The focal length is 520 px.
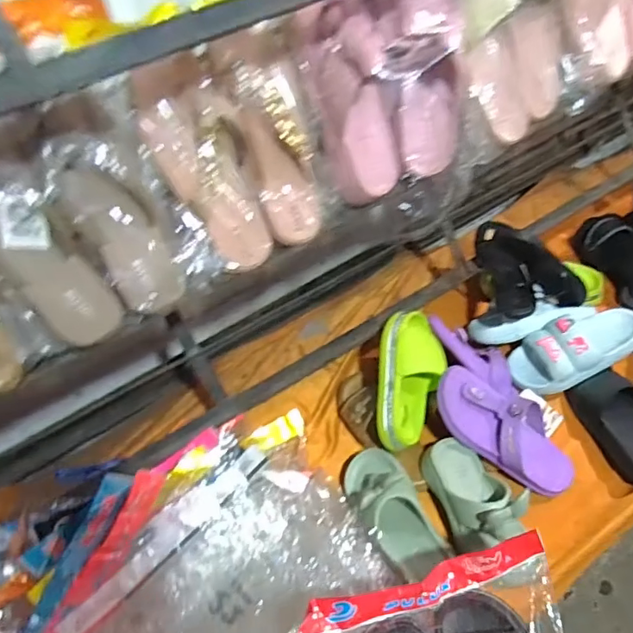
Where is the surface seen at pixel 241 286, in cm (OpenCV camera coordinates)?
(-15.5, -5.2, 121.2)

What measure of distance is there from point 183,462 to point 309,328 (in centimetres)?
41.0

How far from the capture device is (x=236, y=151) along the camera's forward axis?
648mm

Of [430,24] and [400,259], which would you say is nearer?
[430,24]

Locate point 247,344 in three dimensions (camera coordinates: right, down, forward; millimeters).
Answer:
(-126, 65, 1048)

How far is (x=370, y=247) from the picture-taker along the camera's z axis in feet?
3.92

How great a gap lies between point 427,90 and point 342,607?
25.07 inches

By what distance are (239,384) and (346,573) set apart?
419mm

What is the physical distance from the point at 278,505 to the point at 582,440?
0.54 metres

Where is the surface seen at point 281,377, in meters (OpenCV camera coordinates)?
(-0.052, 0.107, 0.865)

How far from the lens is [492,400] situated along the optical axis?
79.0 cm

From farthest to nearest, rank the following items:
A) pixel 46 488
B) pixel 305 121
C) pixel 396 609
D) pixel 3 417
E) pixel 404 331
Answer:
pixel 3 417 → pixel 46 488 → pixel 404 331 → pixel 305 121 → pixel 396 609

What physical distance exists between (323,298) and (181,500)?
20.99 inches

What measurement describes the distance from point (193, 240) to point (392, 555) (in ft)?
1.62

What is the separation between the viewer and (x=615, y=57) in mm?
798

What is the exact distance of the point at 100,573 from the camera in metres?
0.68

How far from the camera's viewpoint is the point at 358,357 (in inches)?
39.93

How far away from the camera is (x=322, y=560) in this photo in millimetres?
684

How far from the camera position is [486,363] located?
859 millimetres

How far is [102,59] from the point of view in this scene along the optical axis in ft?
1.82

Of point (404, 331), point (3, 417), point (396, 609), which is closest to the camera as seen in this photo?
point (396, 609)

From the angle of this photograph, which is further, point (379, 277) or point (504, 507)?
point (379, 277)
